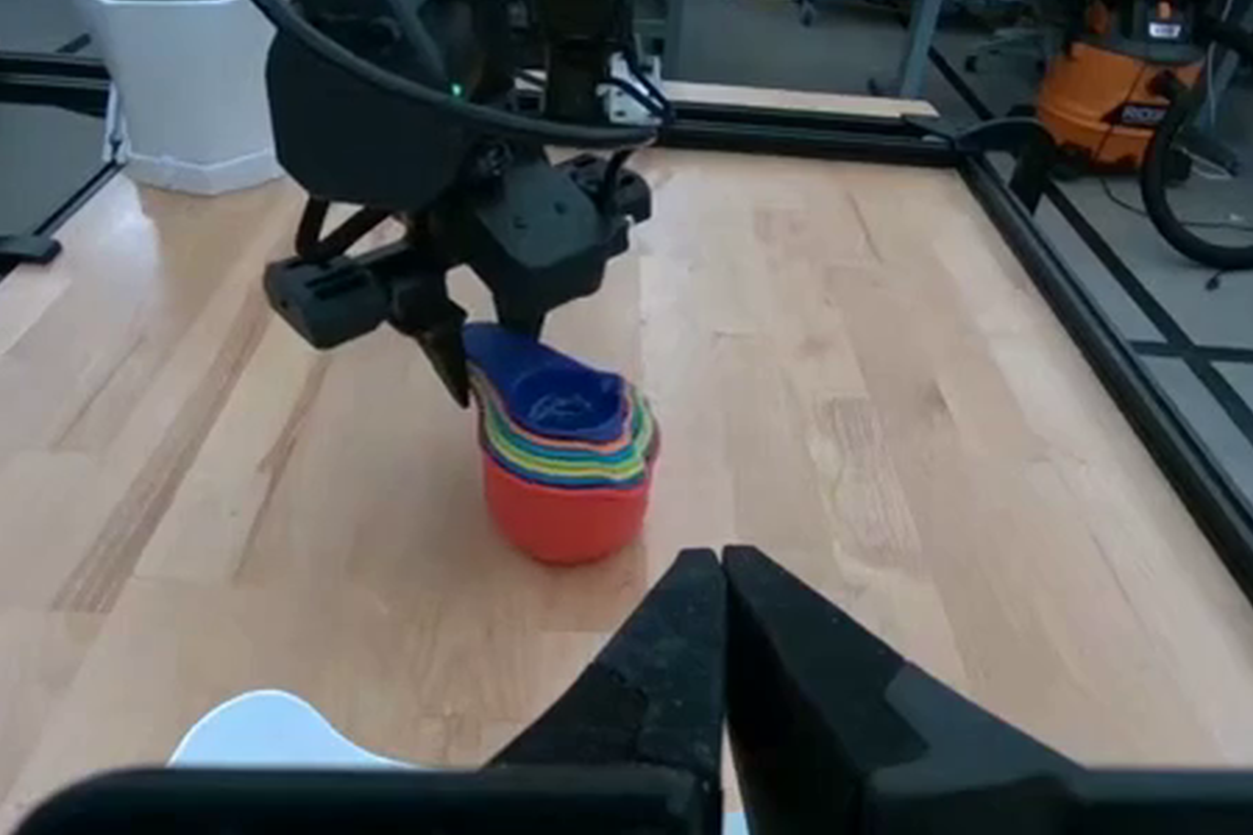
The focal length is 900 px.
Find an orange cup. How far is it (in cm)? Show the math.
Pixel: (569, 524)
Edge pixels: (489, 506), (641, 521)
Span in the image = sqrt((641 - 489)^2 + (521 - 506)^2) = 153 px
True span: about 7.1 cm
Distance = focal length * true span / span in the image = 900 * 7.1 / 153 = 41.8 cm
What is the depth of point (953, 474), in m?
0.498
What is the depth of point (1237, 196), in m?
3.105
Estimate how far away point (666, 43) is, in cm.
373.8
